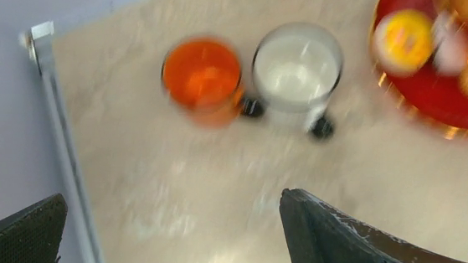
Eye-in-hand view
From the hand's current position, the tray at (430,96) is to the right.
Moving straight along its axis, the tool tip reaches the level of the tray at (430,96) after 23 cm.
